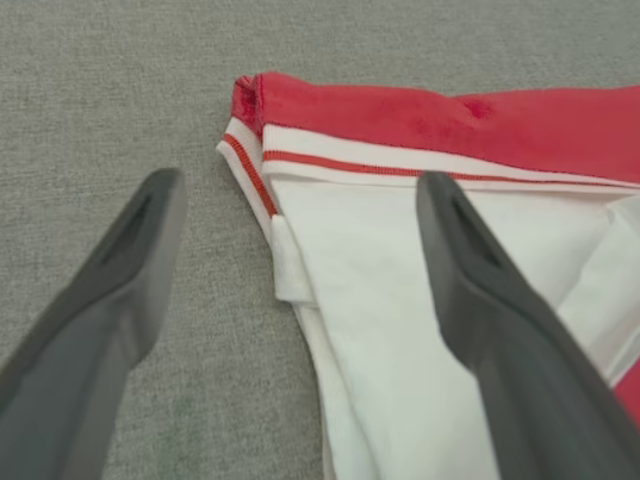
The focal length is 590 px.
Q: In terms of depth, which comes first from the camera: the spot at pixel (x=150, y=397) or the spot at pixel (x=486, y=182)?
A: the spot at pixel (x=150, y=397)
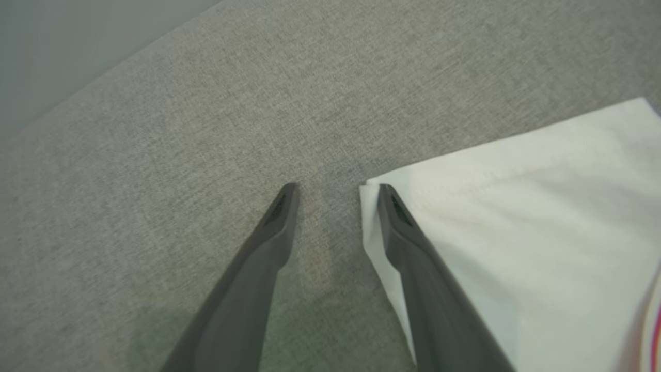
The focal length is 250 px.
Q: In terms of depth, which comes first from the camera: the spot at pixel (x=584, y=184) or the spot at pixel (x=105, y=97)?
A: the spot at pixel (x=584, y=184)
